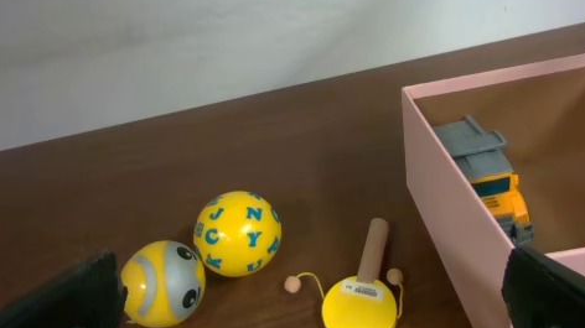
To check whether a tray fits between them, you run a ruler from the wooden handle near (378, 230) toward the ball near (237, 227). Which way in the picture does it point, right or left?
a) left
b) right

a

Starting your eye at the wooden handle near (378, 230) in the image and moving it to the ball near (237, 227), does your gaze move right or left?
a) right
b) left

b

